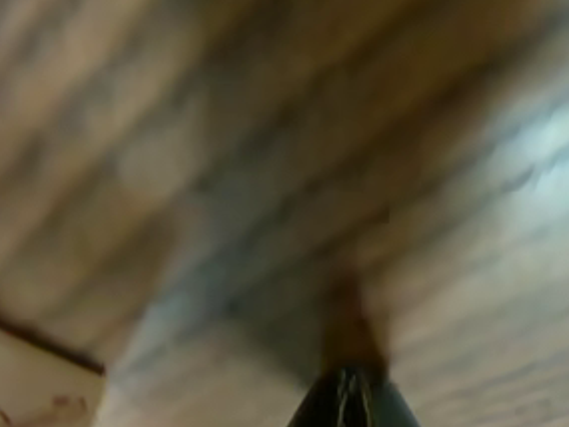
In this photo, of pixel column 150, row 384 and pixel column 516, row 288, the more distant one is pixel column 150, row 384.
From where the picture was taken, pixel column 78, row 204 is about 3.1 inches away.
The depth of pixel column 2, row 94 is 2.7 inches.
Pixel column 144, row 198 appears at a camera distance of 3.0 inches.
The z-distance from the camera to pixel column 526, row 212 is 2.8 inches.
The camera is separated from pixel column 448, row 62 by 2.3 inches.
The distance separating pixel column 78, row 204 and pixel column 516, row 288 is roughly 2.1 inches.
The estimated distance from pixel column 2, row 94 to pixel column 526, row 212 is 2.2 inches.
